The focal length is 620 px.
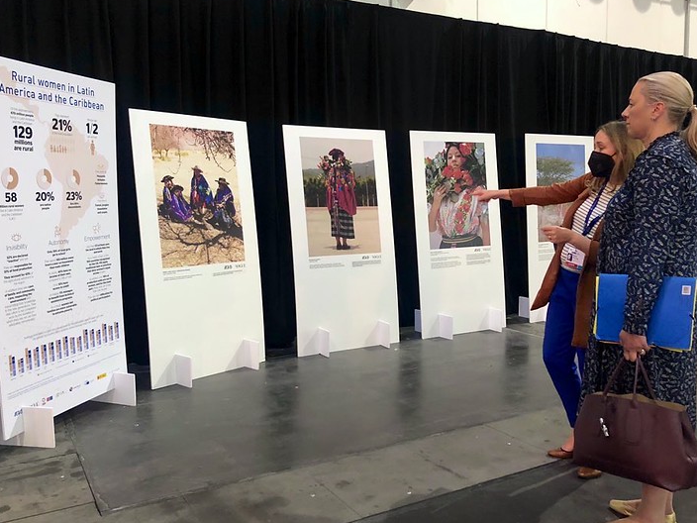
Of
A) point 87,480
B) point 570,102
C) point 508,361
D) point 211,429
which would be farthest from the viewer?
point 570,102

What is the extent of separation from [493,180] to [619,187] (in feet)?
9.54

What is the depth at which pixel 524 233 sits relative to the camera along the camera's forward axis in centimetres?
613

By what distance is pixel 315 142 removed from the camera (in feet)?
14.6

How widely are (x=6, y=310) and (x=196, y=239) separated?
128 centimetres

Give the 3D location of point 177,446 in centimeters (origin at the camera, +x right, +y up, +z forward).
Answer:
(-78, -85, 286)

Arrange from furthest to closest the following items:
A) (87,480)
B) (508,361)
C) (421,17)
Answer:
(421,17) → (508,361) → (87,480)

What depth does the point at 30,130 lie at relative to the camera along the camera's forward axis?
2.83 metres

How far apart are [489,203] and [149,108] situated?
9.15ft

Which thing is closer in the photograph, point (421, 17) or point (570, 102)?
point (421, 17)

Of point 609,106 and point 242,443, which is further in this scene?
point 609,106

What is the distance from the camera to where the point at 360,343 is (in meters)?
4.65

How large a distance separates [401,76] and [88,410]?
141 inches

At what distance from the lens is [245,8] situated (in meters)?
4.50

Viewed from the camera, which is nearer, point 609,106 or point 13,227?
point 13,227

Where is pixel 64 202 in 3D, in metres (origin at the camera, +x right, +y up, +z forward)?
(-1.37, 0.28, 3.04)

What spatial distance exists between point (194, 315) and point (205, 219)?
1.95 feet

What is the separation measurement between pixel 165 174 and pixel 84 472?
178cm

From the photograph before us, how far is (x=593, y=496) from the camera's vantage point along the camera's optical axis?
7.69 ft

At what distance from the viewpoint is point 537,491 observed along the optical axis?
7.81 feet

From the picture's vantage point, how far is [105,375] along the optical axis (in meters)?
3.39

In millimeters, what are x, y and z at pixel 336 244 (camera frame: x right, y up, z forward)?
(-88, 124, 4481)

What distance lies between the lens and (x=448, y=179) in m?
5.01
